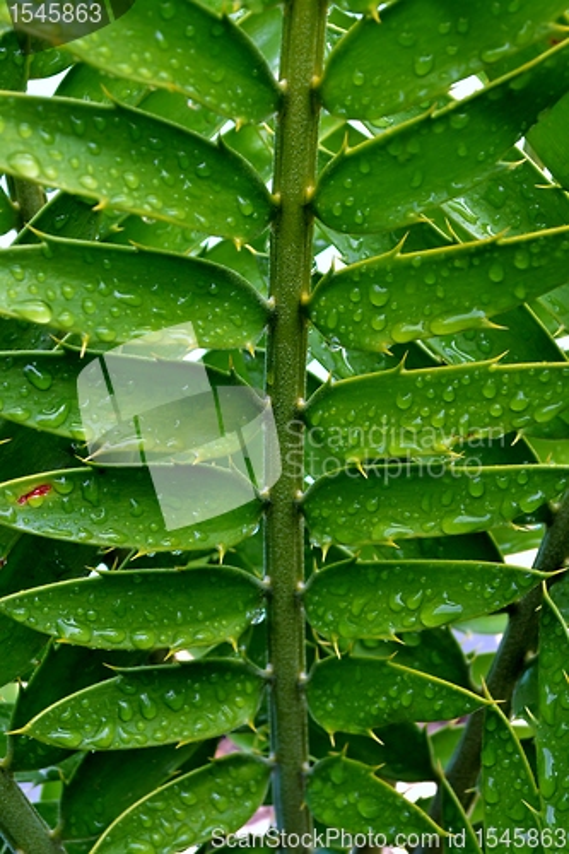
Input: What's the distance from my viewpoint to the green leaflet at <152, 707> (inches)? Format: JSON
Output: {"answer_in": 21.0}
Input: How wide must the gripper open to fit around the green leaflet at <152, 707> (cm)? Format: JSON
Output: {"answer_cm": 2.9}
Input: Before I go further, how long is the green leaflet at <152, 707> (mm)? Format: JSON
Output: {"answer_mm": 92}
